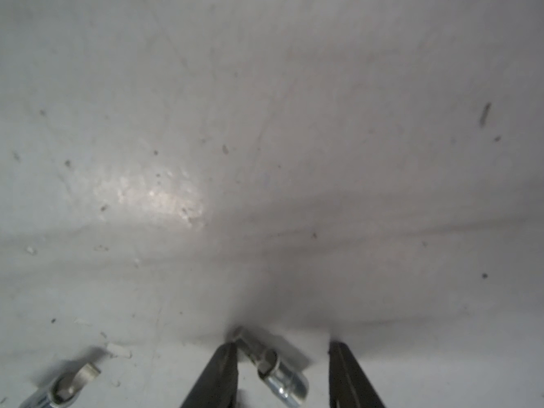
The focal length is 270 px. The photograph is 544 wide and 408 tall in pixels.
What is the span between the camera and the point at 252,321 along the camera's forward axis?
9.1 cm

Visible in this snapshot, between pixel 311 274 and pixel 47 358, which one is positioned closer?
pixel 311 274

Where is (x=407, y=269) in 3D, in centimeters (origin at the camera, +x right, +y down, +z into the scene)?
(4.0, 1.8, 8.0)

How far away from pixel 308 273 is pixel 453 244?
0.042m

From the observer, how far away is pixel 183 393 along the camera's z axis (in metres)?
0.109

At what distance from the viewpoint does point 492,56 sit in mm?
55

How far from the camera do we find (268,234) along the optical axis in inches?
3.00

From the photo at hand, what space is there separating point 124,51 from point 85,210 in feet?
0.132

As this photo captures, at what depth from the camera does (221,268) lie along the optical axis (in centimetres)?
8.2

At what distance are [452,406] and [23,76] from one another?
6.66 inches

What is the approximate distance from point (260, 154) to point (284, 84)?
1.6 centimetres

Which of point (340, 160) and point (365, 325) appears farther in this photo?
point (365, 325)

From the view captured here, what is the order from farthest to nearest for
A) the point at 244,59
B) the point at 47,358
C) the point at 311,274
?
the point at 47,358
the point at 311,274
the point at 244,59

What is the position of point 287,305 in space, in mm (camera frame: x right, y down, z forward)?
(5, 30, 87)

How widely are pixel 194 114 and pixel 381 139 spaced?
1.73 inches

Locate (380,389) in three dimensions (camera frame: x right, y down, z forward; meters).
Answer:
(0.042, 0.067, 0.104)

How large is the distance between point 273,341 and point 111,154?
73 millimetres

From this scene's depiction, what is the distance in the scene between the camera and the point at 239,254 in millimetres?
80

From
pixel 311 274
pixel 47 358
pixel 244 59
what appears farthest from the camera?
pixel 47 358

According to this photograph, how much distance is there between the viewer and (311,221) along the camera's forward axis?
7.4cm

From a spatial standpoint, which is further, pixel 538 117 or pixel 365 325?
pixel 365 325

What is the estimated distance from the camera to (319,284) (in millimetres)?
83

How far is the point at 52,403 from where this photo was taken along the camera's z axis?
98 millimetres
